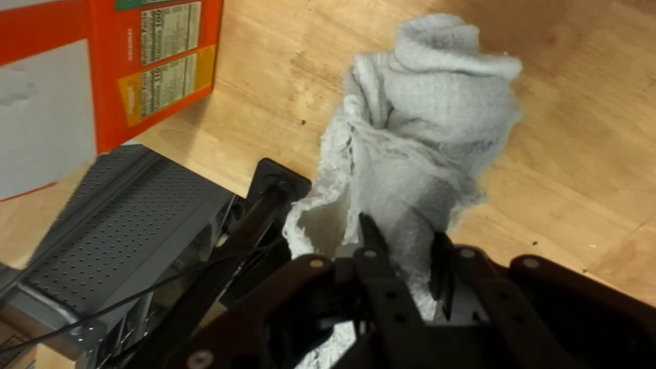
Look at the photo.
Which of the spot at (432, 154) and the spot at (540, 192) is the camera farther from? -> The spot at (540, 192)
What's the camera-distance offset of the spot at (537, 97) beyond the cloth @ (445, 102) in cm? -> About 20.4cm
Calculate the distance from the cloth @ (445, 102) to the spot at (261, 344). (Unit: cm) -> About 11.0cm
